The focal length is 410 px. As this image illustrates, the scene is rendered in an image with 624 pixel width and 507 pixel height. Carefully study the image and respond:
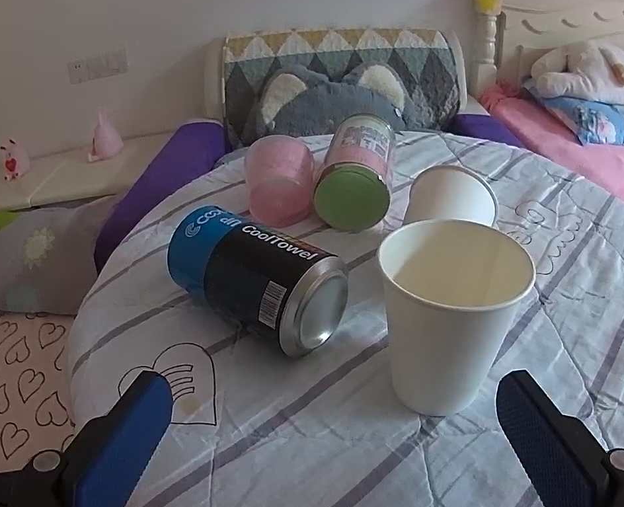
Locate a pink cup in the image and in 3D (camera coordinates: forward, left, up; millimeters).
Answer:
(278, 178), at (333, 28, 62)

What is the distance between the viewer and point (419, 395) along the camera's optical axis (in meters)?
0.193

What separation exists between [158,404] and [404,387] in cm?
13.5

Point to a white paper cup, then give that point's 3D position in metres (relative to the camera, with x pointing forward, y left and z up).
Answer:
(450, 316), at (0.150, -0.053, -0.025)

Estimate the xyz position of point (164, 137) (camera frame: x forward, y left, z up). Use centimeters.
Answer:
(127.1, 49.6, 38.8)

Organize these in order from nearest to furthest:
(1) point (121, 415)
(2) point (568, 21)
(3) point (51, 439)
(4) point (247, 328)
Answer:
1. (1) point (121, 415)
2. (4) point (247, 328)
3. (3) point (51, 439)
4. (2) point (568, 21)

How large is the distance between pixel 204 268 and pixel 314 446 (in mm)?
124

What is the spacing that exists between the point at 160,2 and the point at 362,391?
4.369 feet

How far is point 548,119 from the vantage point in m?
0.995

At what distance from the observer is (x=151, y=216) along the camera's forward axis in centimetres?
39.9

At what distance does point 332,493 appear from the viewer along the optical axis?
170 millimetres

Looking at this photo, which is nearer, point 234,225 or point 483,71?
point 234,225

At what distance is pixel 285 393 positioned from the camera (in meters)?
0.220

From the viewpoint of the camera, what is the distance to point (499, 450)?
17.6cm

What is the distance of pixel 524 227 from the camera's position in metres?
0.338

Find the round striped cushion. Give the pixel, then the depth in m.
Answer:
(328, 485), 0.173 m

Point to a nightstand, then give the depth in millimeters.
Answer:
[63,181], 1135 millimeters

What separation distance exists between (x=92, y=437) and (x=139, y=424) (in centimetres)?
1.6

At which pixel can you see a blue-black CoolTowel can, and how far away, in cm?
(258, 280), 22.2 cm

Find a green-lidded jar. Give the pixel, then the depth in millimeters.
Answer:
(357, 174), 320 millimeters

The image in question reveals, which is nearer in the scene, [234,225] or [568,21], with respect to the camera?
[234,225]

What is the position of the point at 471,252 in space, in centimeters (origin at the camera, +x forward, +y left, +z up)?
(20.0, -8.3, 0.1)

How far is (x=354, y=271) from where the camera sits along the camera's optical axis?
304mm
